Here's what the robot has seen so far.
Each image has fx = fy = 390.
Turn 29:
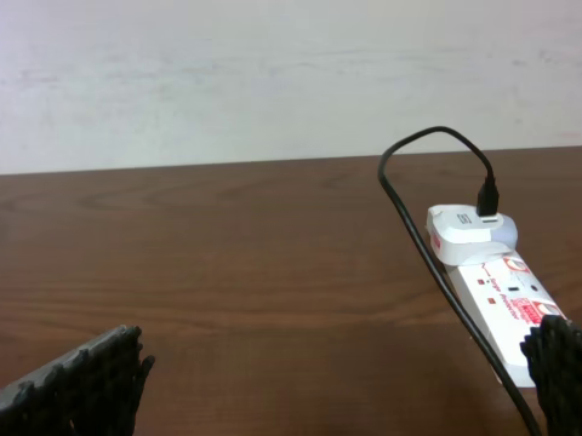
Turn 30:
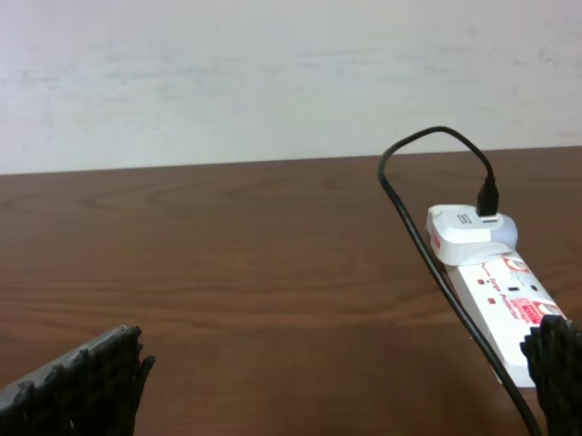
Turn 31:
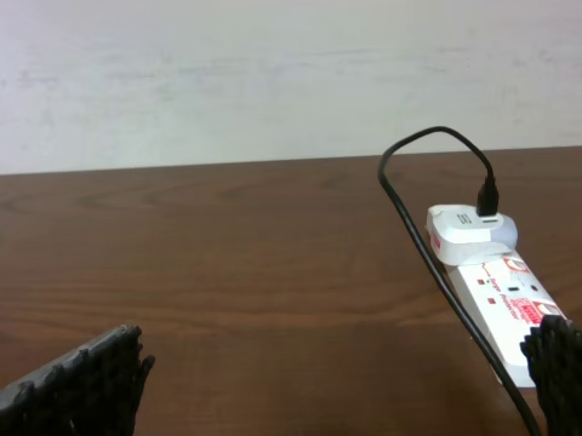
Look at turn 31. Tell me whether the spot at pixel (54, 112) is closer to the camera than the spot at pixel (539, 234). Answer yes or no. No
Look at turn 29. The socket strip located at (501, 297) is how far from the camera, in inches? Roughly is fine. The scene depth at the socket strip located at (501, 297) is 11 inches.
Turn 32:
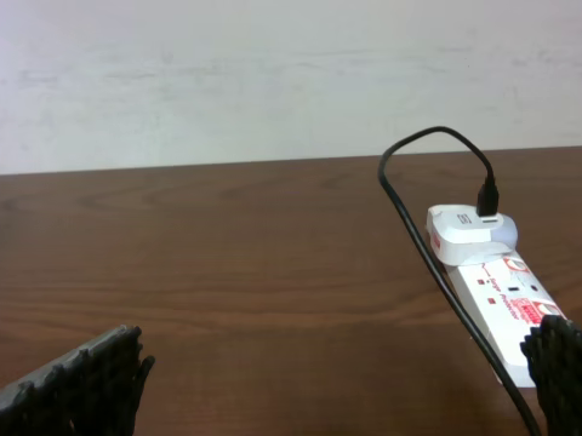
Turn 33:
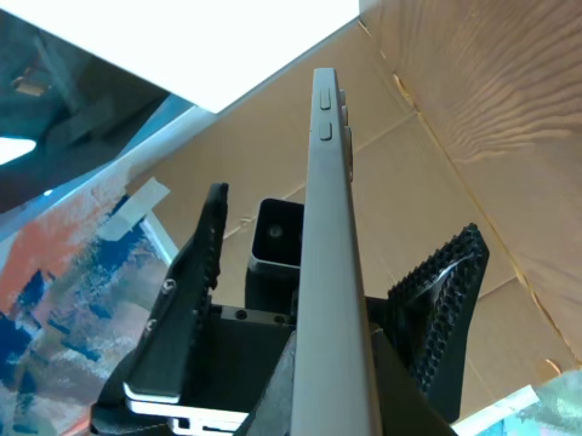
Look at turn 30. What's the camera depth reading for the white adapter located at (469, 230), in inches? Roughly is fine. Relative to the camera, the white adapter located at (469, 230) sits at a depth of 13 inches.
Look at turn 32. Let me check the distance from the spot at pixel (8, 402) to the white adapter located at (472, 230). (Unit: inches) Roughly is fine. Straight-line distance, the spot at pixel (8, 402) to the white adapter located at (472, 230): 13 inches.
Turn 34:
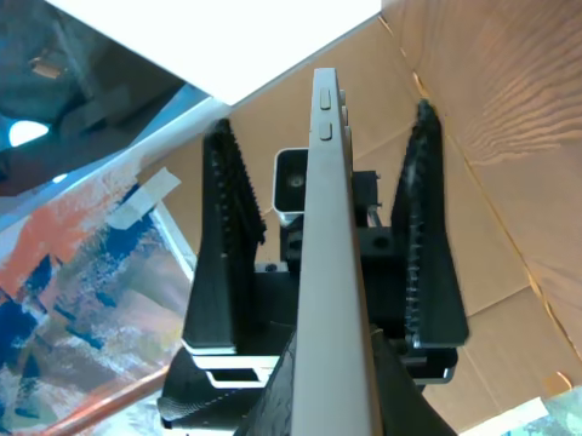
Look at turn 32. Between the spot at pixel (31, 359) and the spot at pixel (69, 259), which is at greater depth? Ranking the spot at pixel (31, 359) and the spot at pixel (69, 259) by depth, the farther comes out as the spot at pixel (69, 259).
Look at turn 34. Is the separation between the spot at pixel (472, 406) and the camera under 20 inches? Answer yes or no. No
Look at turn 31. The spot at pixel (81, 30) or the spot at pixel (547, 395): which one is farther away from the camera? Of the two, the spot at pixel (81, 30) and the spot at pixel (547, 395), the farther is the spot at pixel (81, 30).
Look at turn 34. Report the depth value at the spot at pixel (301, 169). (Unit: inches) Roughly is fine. Along the camera's viewing axis, the spot at pixel (301, 169) is 9 inches out.
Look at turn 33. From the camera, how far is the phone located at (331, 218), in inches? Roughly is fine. Looking through the camera, the phone located at (331, 218) is about 4 inches away.
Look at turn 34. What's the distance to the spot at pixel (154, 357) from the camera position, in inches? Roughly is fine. The distance from the camera to the spot at pixel (154, 357) is 34 inches.
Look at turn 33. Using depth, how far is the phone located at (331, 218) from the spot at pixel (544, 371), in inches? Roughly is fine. From the phone located at (331, 218) to the spot at pixel (544, 371) it is 35 inches.
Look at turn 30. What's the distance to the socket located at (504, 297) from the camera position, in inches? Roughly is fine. The socket located at (504, 297) sits 11 inches from the camera.
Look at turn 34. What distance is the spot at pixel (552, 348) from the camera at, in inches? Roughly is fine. By my estimate, the spot at pixel (552, 348) is 28 inches from the camera.
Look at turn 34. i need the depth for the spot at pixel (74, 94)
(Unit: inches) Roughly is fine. The estimated depth of the spot at pixel (74, 94) from the camera is 27 inches.
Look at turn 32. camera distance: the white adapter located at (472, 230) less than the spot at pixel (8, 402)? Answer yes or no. No
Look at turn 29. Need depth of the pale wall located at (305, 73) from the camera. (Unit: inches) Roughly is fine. The camera is separated from the pale wall located at (305, 73) by 22 inches.
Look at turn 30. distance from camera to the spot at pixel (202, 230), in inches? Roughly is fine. Seen from the camera, the spot at pixel (202, 230) lies at a depth of 18 inches.
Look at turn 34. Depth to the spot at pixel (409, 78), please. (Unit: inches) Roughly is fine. The range from the camera to the spot at pixel (409, 78) is 28 inches.
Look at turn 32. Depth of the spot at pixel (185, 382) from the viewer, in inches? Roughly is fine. The spot at pixel (185, 382) is at a depth of 11 inches.
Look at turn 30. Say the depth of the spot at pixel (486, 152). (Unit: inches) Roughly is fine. Along the camera's viewing axis, the spot at pixel (486, 152) is 23 inches out.
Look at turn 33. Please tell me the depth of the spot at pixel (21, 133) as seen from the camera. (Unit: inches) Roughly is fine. The estimated depth of the spot at pixel (21, 133) from the camera is 28 inches.
